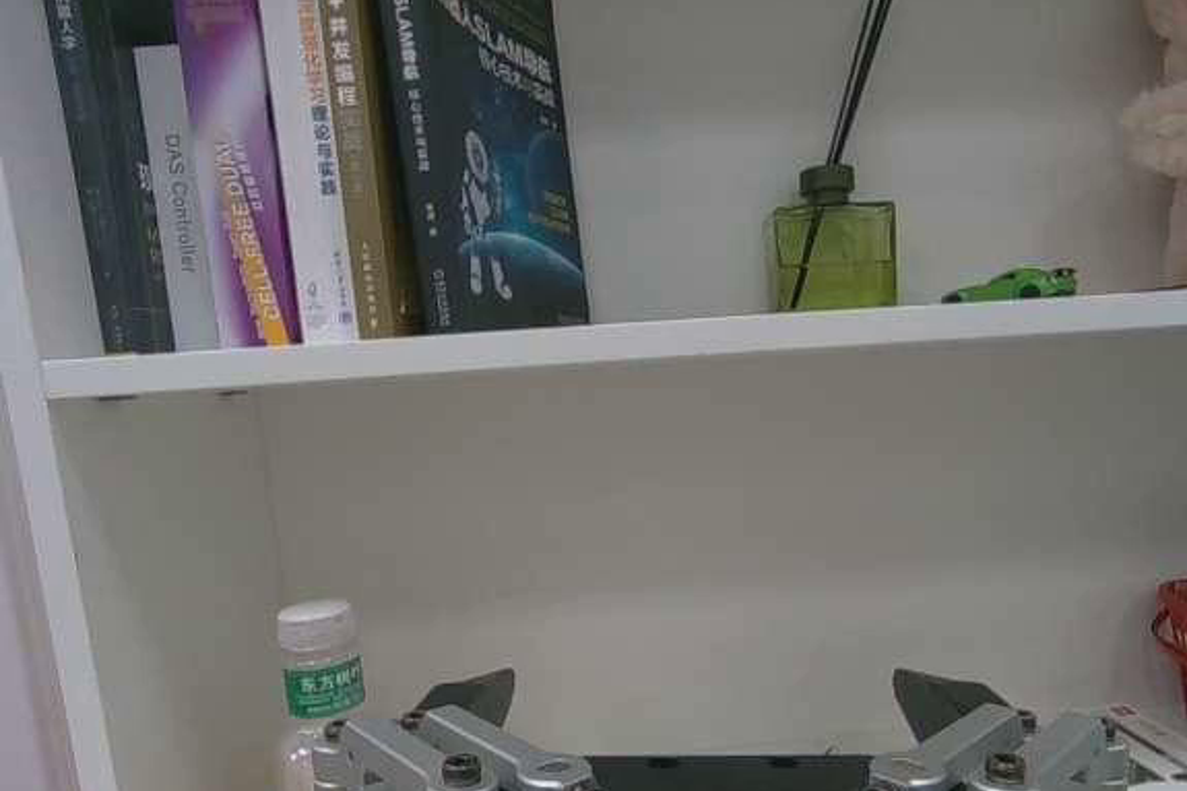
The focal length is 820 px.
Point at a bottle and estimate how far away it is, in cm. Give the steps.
Position in the image: (832, 244)
Edge pixels: (772, 239), (895, 234)
Apparent span = sqrt((895 - 772)^2 + (239 - 234)^2) = 123 px
Actual span ≈ 9.2 cm
Depth = focal length * actual span / apparent span = 820 * 9.2 / 123 = 61.3 cm
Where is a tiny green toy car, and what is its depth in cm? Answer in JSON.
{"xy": [1029, 281], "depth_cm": 44.4}
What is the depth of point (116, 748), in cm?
41.8
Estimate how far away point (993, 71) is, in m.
0.62
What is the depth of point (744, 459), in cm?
65.9
